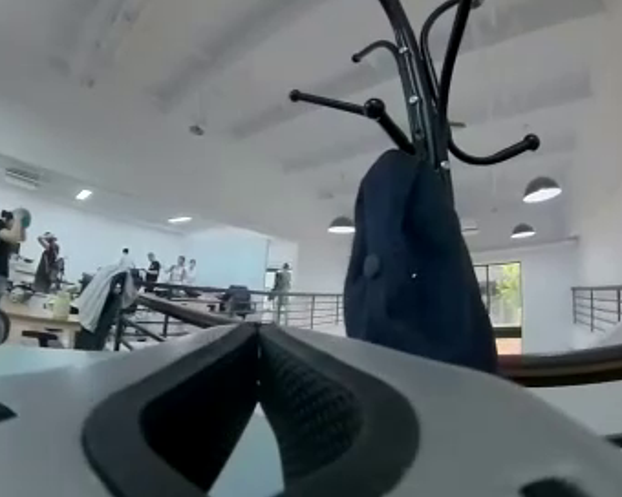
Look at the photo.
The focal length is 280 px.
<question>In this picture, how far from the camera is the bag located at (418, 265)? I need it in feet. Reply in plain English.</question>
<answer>It's about 0.8 ft away.</answer>
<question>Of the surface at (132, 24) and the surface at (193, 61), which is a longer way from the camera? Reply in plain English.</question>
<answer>The surface at (193, 61) is the more distant one.</answer>
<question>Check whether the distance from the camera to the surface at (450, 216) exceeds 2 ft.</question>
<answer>No</answer>
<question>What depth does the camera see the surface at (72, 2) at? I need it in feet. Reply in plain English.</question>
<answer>Roughly 4.6 ft.</answer>
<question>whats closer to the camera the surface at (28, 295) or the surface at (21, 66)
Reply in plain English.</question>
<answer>The surface at (28, 295) is closest.</answer>
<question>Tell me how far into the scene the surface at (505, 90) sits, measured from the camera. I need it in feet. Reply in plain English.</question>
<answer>The surface at (505, 90) sits about 9.9 ft away.</answer>
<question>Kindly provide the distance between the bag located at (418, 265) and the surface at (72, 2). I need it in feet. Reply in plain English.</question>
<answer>Roughly 11.9 ft in a straight line.</answer>
